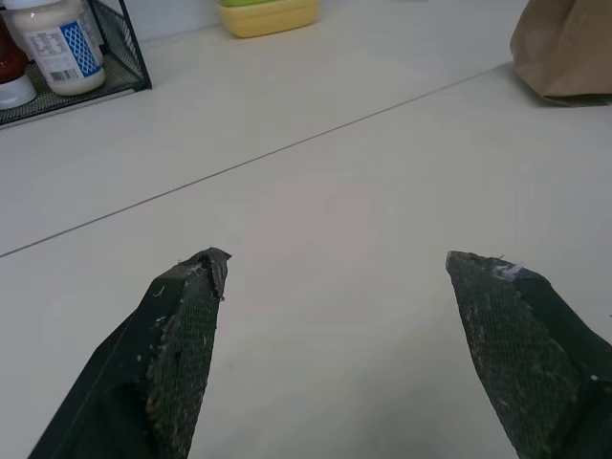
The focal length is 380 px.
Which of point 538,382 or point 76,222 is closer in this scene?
point 538,382

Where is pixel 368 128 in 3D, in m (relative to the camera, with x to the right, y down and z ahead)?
(0.050, -0.085, 0.311)

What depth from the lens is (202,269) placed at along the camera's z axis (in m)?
0.089

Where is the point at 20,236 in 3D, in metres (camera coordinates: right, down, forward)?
(-0.186, 0.004, 0.240)

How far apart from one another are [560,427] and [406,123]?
286 millimetres

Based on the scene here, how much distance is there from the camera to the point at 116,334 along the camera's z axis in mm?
66

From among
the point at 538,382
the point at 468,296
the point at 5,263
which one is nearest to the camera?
the point at 538,382

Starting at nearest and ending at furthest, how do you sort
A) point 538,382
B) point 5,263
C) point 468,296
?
point 538,382 → point 468,296 → point 5,263

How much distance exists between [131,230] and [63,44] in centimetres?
26.9

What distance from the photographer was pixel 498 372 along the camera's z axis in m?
0.077

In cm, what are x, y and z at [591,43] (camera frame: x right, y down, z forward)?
(21.3, -14.1, 27.9)

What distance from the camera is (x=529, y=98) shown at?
34.2 cm

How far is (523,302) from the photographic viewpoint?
69 millimetres

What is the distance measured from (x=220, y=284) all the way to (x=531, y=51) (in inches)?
13.87

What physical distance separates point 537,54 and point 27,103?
0.503 metres

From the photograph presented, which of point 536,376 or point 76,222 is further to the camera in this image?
point 76,222

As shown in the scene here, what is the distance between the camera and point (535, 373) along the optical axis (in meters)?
0.066

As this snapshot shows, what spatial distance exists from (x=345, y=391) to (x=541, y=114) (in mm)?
312

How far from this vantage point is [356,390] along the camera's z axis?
12.2cm

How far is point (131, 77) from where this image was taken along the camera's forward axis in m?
0.436

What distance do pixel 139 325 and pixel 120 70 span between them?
485mm

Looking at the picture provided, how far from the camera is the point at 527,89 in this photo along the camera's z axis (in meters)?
0.355

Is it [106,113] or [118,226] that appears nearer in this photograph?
[118,226]
